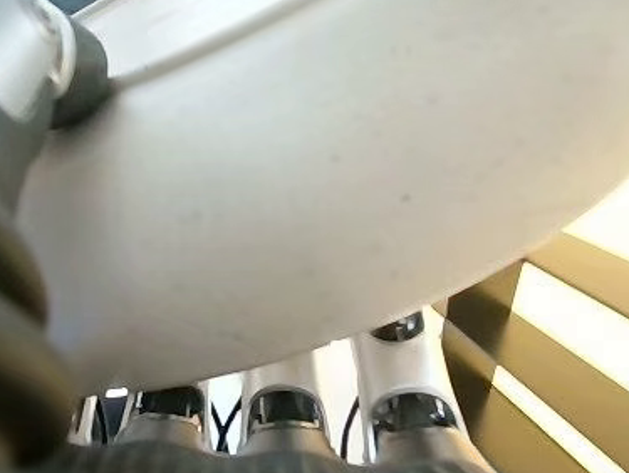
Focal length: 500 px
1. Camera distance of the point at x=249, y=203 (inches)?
Approximately 3.2 inches.
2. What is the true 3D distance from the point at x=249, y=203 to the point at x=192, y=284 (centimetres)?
About 1.6 centimetres.
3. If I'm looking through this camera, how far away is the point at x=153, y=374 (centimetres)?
The camera is 8.1 centimetres from the point at x=153, y=374.
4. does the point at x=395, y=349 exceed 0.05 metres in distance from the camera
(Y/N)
Y
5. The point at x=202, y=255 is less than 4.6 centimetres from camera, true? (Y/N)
N
